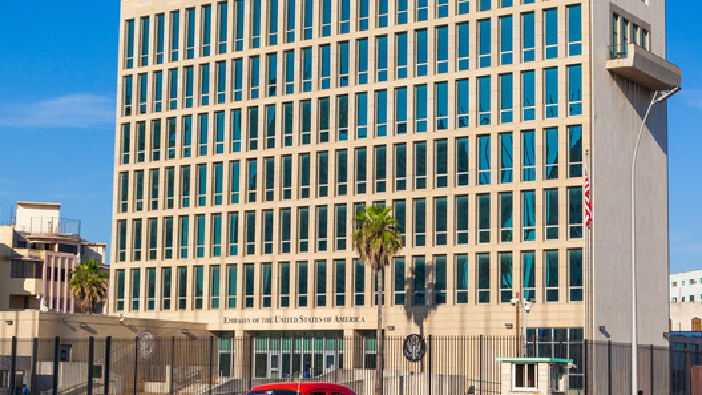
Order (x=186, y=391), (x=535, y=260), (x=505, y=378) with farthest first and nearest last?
(x=535, y=260) > (x=186, y=391) > (x=505, y=378)

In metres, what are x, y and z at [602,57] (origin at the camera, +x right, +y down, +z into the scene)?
(14.63, -8.11, 68.59)

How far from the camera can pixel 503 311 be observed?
225ft

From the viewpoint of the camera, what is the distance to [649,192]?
72534 mm

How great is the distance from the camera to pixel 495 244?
70.1 meters

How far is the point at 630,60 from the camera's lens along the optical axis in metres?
68.0

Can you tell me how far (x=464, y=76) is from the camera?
72.2 metres

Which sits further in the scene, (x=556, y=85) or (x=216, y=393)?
(x=556, y=85)

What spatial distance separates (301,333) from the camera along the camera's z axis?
77.4 m

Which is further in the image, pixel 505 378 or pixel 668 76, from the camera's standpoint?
pixel 668 76

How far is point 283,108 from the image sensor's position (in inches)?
3137

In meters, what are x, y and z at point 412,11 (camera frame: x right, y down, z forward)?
(3.94, -11.87, 74.86)

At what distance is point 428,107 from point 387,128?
325 cm

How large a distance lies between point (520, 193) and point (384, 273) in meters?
10.5

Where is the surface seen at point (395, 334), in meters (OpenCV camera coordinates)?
(2.76, 8.51, 72.70)

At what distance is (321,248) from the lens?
3052 inches

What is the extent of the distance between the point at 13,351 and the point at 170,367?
22.7ft

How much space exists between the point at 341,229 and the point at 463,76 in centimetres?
1290

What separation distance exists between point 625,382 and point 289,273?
81.7 feet

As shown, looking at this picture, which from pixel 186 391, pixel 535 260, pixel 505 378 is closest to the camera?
pixel 505 378

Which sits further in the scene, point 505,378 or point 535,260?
point 535,260

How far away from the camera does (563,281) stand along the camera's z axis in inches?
2636

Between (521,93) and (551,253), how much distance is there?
382 inches
